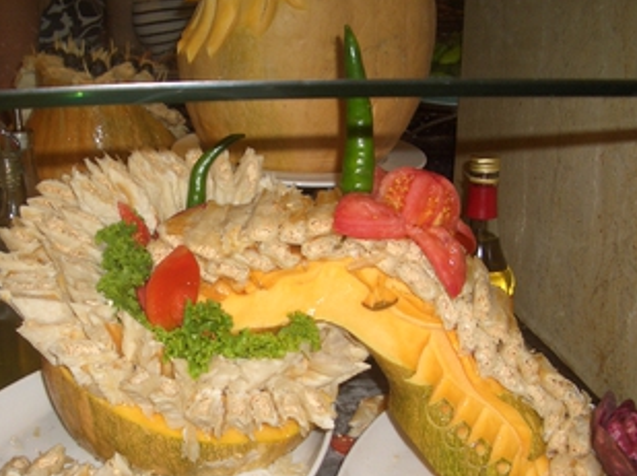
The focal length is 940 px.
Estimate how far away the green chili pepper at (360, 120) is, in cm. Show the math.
Opposite edges: (353, 30), (349, 193)
Physical span ≈ 14.2 cm
Span in the image = √((353 - 349)² + (193 - 30)²) = 163 px
Distance from the camera = focal length · physical span / span in the image = 940 · 14.2 / 163 = 81.9 cm
